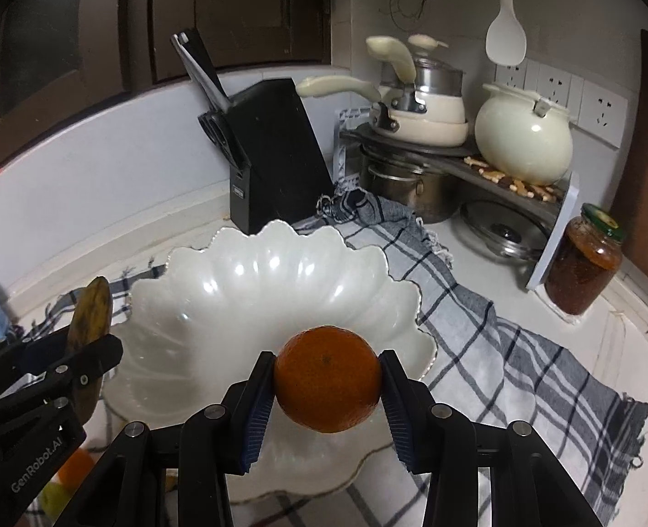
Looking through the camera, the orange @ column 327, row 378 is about 9 cm away.
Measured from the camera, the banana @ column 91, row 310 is 12 cm away.
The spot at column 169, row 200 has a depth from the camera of 43 cm.
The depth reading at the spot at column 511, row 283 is 35 cm.
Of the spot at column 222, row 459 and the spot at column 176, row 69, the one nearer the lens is the spot at column 222, row 459.
